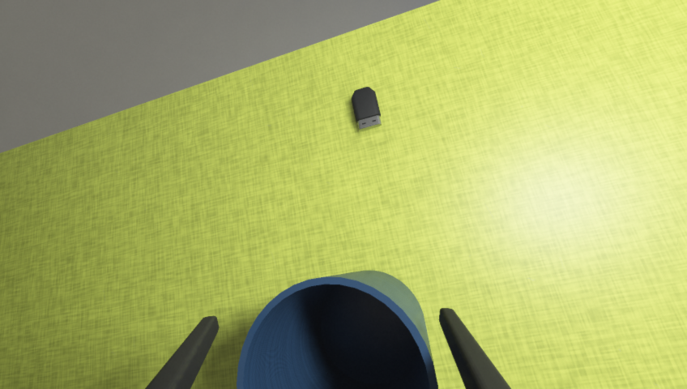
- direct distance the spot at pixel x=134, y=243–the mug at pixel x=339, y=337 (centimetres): 22
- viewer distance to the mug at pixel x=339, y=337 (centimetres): 22
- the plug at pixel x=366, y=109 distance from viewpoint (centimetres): 25
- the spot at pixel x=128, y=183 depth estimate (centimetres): 31
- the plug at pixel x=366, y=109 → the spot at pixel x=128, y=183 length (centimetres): 26
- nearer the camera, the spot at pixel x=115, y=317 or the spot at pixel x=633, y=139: spot at pixel x=633, y=139
